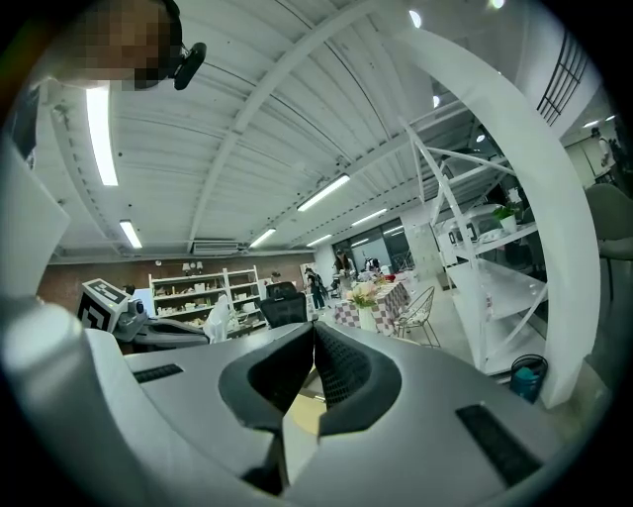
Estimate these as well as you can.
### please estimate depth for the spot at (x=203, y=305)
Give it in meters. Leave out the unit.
3.38

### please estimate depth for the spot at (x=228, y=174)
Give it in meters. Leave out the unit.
1.99

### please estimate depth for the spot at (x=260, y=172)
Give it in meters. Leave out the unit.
2.17

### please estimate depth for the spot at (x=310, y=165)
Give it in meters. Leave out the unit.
2.32

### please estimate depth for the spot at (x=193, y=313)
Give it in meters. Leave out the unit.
3.15

